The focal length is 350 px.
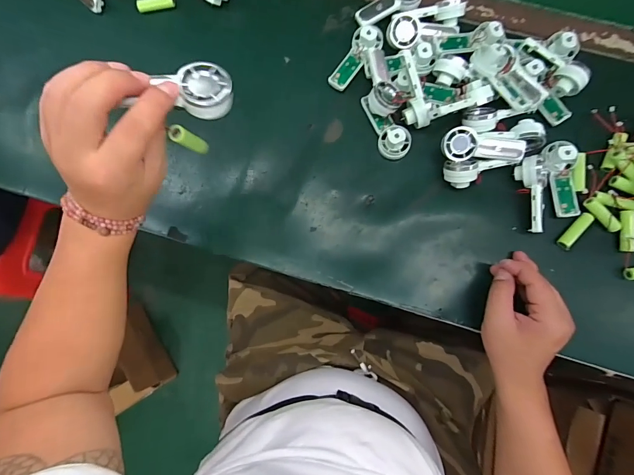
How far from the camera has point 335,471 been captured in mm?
328

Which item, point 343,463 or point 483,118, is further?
point 483,118

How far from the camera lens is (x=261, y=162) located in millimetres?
471

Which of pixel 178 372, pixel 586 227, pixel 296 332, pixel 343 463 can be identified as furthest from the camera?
pixel 178 372

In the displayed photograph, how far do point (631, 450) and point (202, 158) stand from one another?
26.93 inches

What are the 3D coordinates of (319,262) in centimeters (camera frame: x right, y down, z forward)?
(0.3, 3.2, 44.9)

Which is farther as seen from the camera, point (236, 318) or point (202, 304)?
point (202, 304)

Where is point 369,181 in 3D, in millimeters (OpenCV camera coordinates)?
(69, -73, 457)

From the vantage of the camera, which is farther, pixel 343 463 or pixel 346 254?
pixel 346 254

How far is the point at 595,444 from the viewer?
1.686ft

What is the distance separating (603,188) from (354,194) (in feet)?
1.00

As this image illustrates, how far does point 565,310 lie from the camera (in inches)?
14.15

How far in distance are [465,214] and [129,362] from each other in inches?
36.67

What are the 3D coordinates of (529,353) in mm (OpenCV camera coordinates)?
(217, 118, 358)

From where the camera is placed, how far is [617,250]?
16.87 inches

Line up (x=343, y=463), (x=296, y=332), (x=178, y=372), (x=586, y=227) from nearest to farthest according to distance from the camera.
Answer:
(x=343, y=463), (x=586, y=227), (x=296, y=332), (x=178, y=372)

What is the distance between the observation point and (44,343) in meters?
0.32

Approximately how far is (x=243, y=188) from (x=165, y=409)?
96.7cm

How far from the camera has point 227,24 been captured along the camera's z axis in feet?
1.63

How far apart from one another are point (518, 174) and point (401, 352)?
0.30 meters

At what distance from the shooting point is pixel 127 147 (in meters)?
0.25

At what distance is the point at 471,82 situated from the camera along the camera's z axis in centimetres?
43.9

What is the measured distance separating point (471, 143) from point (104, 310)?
44.3 cm
